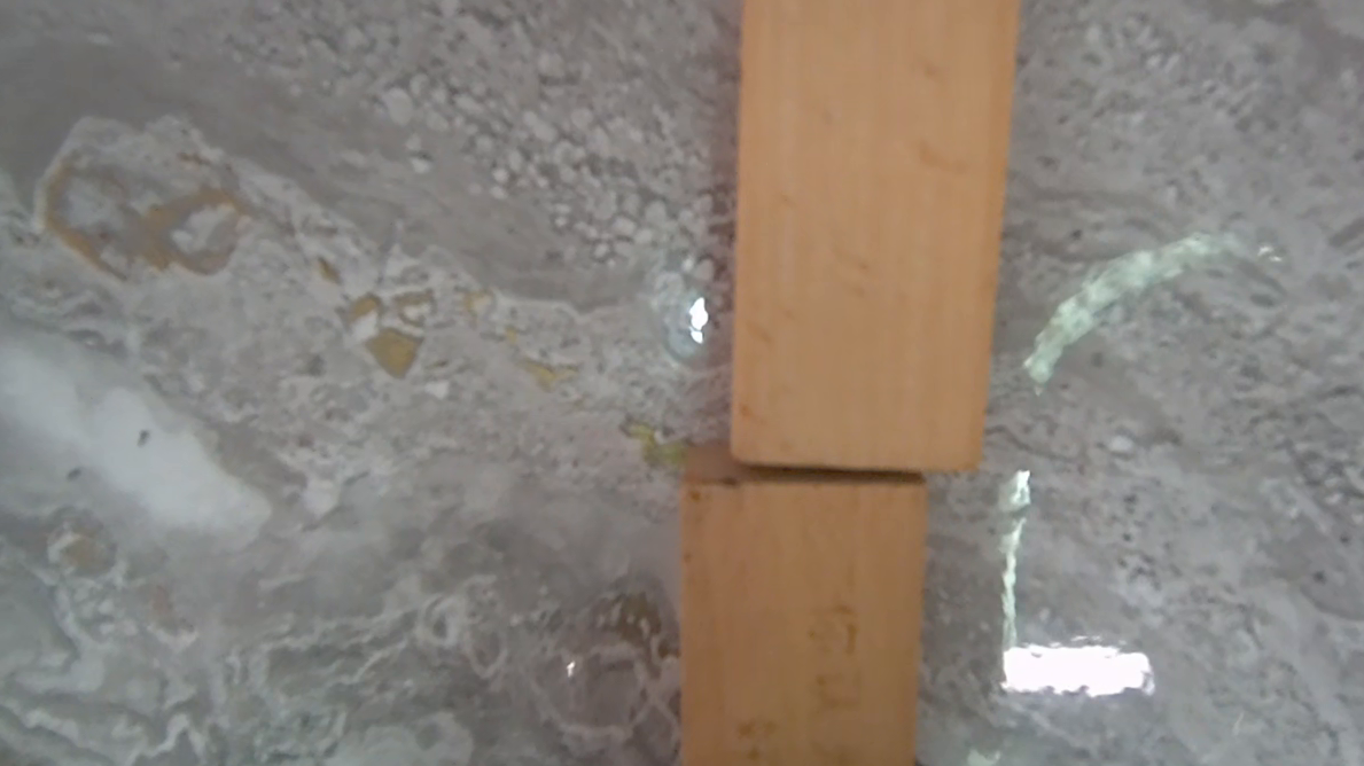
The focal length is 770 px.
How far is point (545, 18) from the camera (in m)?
0.081
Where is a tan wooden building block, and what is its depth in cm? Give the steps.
Pixel: (801, 624)
Edges: (680, 760), (916, 762)
Span in the image = √((916 − 680)² + (762 − 760)²) = 236 px
Real span ≈ 2.4 cm
Depth = focal length × real span ÷ span in the image = 770 × 2.4 ÷ 236 = 7.8 cm
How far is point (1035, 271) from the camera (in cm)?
8.6
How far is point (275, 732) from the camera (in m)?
0.095
